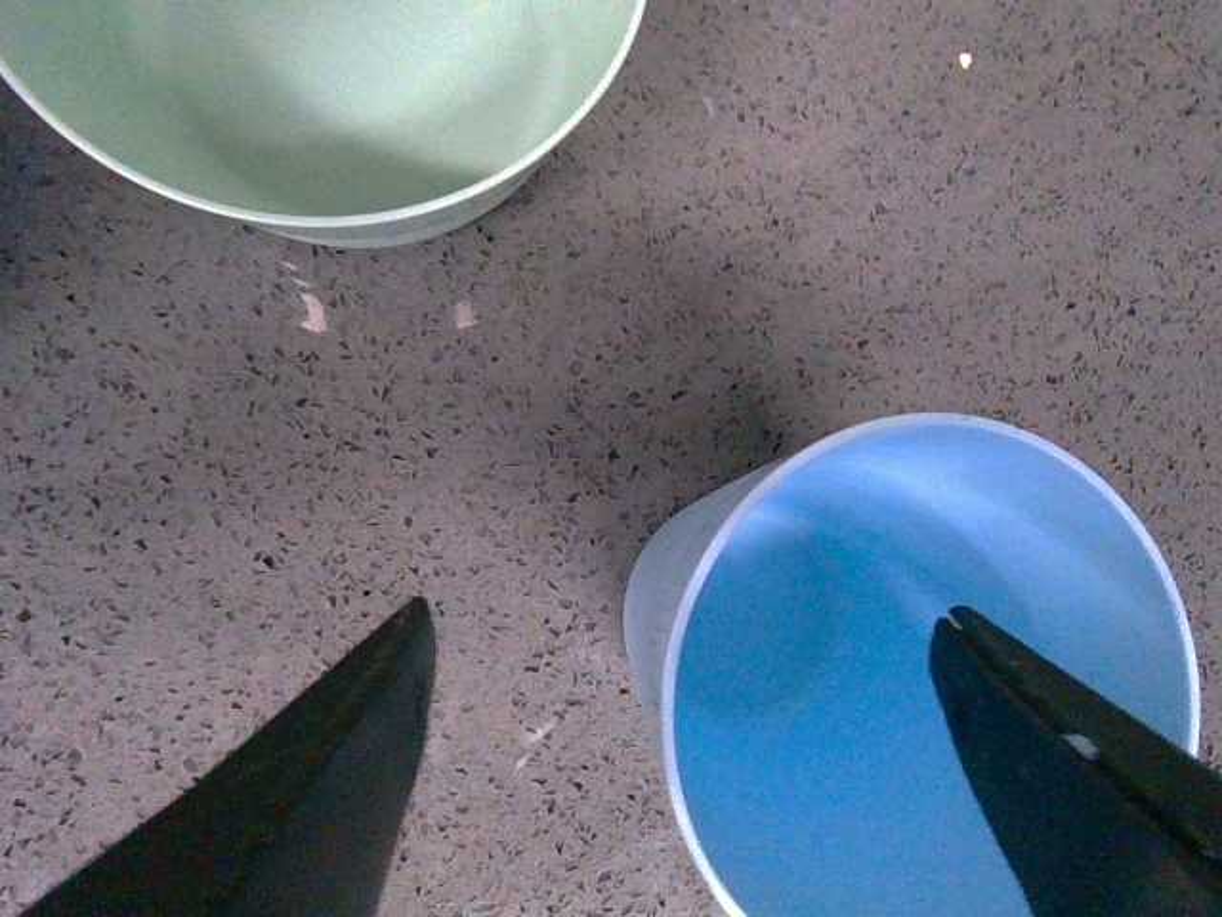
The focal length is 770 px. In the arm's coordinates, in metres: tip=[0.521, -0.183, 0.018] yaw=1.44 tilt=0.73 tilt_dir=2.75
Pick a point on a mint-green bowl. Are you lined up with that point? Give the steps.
Mint-green bowl: pixel (325, 94)
Going straight down, the gripper lands at: (676, 629)
Gap right in the image ≈ -0.060 m
Gap up in the image ≈ 0.112 m
Image right, in the arm's axes = (cos(yaw), sin(yaw)) = (cos(1.44), sin(1.44)) = (0.130, 0.991)
Image up, in the arm's axes = (-sin(yaw), cos(yaw)) = (-0.991, 0.130)
Move = gap right × image right + gap up × image up = -0.060 × (0.130, 0.991) + 0.112 × (-0.991, 0.130) = (-0.119, -0.045) m
Goal = tip + move = (0.521, -0.183) + (-0.119, -0.045) = (0.402, -0.228) m
Length of the move = √((-0.119)² + (-0.045)²) = 0.127 m
Lined up (within 0.02 m)? 0.127 ≥ 0.02, so no
